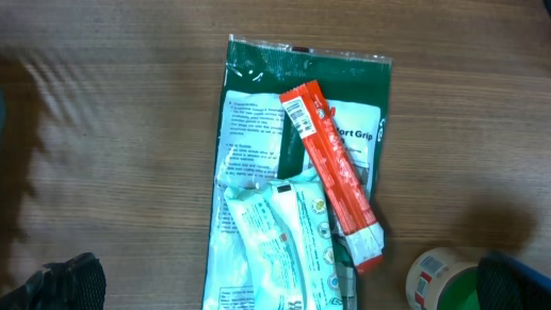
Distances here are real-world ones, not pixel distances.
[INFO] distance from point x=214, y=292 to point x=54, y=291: 20.7 cm
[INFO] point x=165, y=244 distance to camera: 29.6 cm
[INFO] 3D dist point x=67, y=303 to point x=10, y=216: 27.0 cm
